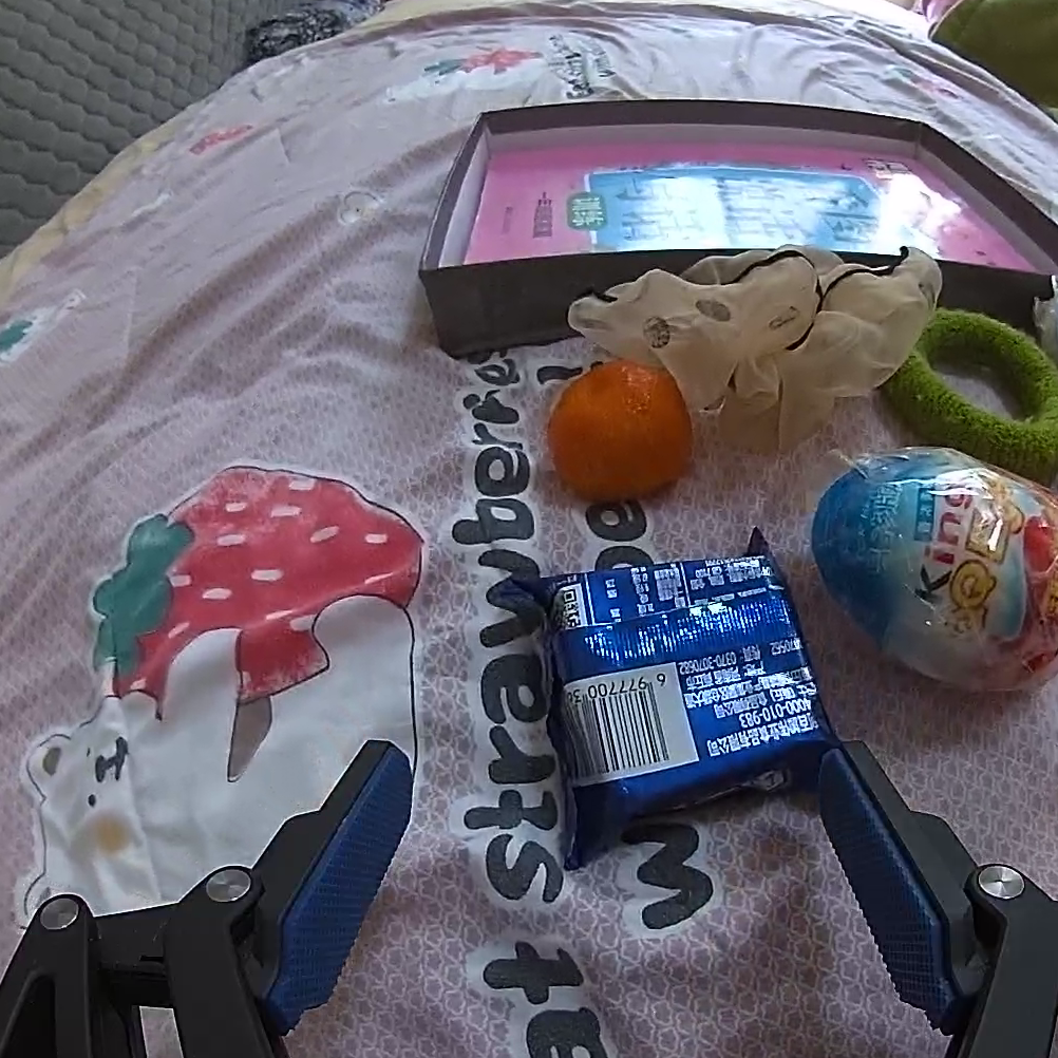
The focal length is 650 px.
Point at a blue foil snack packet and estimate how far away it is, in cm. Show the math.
Position in the image: (685, 688)
Edge pixels: (548, 724), (811, 665)
Size in pixels = sqrt((811 - 548)^2 + (724 - 665)^2) = 270 px
Physical size: about 5.8 cm
Distance from the camera = focal length * physical size / size in pixels = 650 * 5.8 / 270 = 14.0 cm
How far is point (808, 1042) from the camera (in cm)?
10.4
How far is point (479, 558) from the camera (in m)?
0.169
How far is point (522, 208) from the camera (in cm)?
29.4
